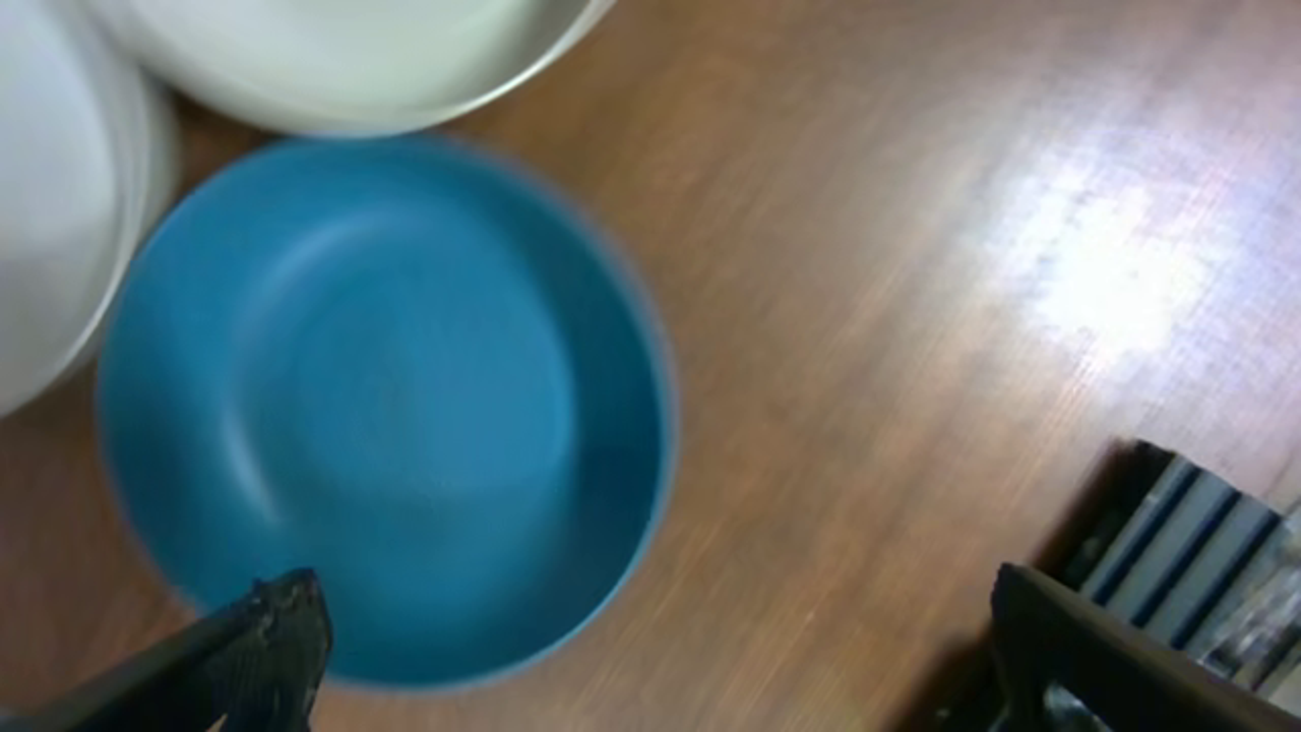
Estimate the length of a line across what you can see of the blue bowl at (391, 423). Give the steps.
Physical size ~ 20.2 cm
Edge pixels: (133, 272), (646, 537)
Apparent size = sqrt((646 - 133)**2 + (537 - 272)**2) = 577 px
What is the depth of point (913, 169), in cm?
26.3
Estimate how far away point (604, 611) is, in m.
0.292
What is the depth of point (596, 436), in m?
0.276
